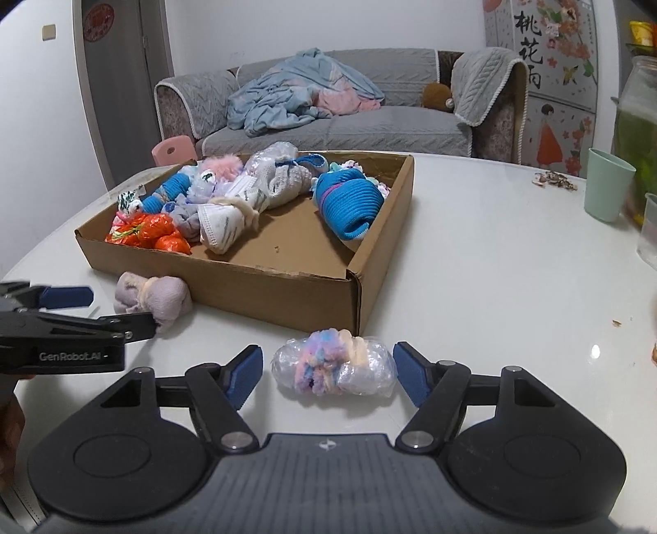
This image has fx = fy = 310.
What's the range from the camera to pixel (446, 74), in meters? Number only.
1.233
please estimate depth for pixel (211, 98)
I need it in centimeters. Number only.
125.6
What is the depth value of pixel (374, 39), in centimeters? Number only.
129.7
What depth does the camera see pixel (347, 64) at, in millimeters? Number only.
1355
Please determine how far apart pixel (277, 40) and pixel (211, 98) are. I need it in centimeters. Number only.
61.3
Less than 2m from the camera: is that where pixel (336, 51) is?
yep
